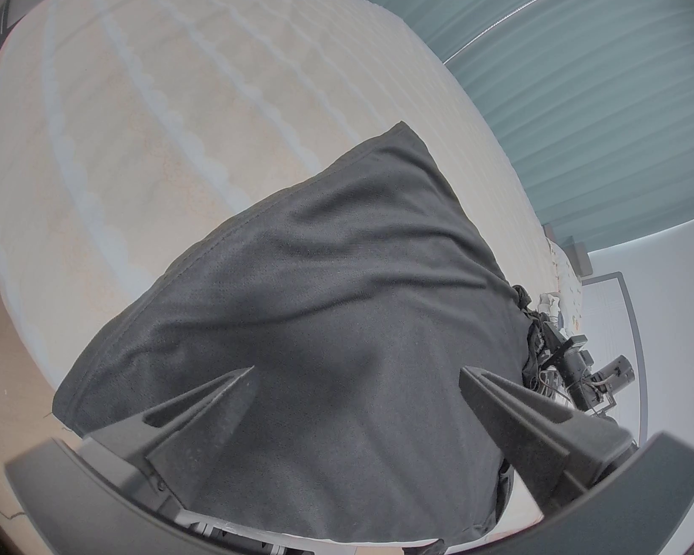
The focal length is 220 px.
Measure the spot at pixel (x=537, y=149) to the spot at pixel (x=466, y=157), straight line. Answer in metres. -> 1.191
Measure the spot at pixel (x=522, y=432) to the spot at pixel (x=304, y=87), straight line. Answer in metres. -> 0.293
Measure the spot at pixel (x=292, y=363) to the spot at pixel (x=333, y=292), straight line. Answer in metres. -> 0.052
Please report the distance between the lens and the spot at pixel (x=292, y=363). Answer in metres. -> 0.125
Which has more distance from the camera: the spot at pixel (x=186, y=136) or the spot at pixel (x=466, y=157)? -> spot at pixel (x=466, y=157)
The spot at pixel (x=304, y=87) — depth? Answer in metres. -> 0.180
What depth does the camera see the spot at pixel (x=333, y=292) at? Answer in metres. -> 0.147
